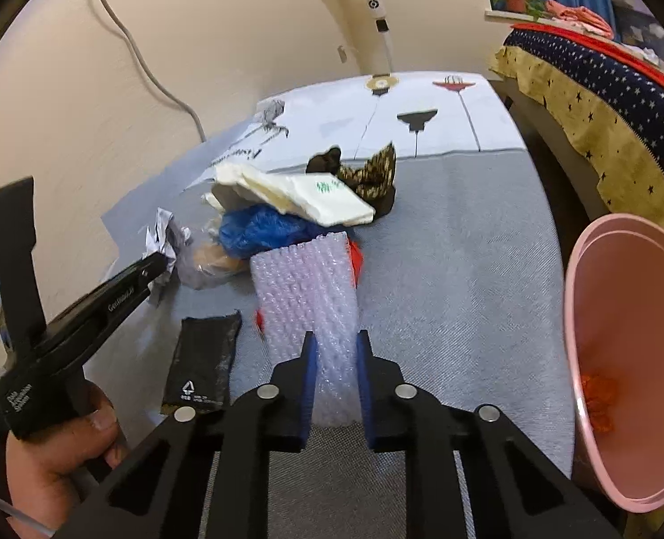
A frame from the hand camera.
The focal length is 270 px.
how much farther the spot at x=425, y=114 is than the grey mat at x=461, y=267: 147 mm
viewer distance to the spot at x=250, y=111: 524 mm
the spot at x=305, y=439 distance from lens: 64 mm
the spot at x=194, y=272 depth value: 220 mm
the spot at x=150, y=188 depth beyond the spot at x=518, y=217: 172 mm
